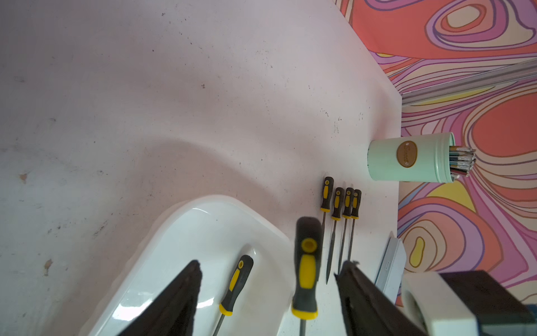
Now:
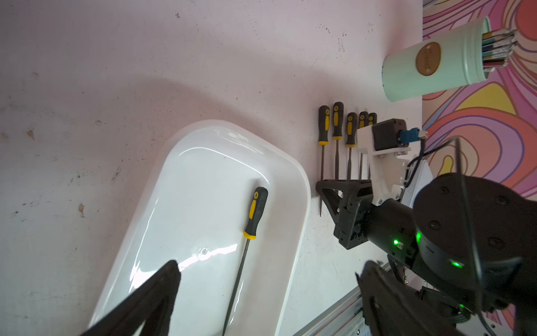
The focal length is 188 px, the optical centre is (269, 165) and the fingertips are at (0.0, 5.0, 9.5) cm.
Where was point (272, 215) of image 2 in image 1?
[253, 288]
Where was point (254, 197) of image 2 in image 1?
[239, 267]
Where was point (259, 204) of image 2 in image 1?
[242, 276]
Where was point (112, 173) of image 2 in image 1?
[97, 226]
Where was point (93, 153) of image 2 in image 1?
[84, 203]
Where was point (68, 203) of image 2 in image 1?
[35, 258]
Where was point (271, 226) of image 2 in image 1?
[250, 301]
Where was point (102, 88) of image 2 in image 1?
[115, 140]
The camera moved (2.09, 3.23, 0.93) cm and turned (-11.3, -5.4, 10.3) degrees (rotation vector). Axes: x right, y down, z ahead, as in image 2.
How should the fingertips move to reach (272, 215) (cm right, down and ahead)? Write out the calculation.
Match in image 1: (253, 288)
Lens distortion: small, but non-square pixels can throw off triangulation
Depth by eye: about 25.7 cm
Right of the camera: about 0.4 cm
Down from the camera: about 6.5 cm
Offset = (right, down, depth) - fingertips = (0.4, 6.5, 25.7) - (0.0, 5.0, 9.5) = (0.4, 1.5, 16.2) cm
Between the fingers? no
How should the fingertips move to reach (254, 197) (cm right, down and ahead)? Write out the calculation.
Match in image 1: (239, 267)
Lens distortion: small, but non-square pixels can throw off triangulation
Depth by eye: about 23.7 cm
Right of the camera: about -1.8 cm
Down from the camera: about 3.8 cm
Offset = (right, down, depth) - fingertips = (-1.8, 3.8, 23.7) - (0.0, 5.0, 9.5) = (-1.8, -1.2, 14.2) cm
Between the fingers? no
